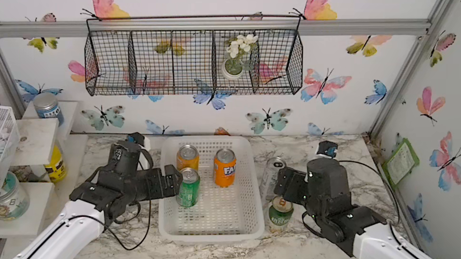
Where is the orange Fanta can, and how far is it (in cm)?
(225, 159), 101.6 cm
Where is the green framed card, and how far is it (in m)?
(404, 158), 1.103 m
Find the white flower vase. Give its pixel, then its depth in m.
(240, 50), 0.909 m
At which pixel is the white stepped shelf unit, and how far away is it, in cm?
(64, 134), 102.1 cm
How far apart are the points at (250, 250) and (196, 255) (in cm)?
14.6
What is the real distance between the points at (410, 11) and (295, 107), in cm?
39.4
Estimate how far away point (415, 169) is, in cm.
106.6
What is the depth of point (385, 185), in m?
1.100
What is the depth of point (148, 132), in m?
1.249
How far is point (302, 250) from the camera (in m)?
0.968
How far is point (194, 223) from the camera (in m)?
1.013
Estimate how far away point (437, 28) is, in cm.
94.1
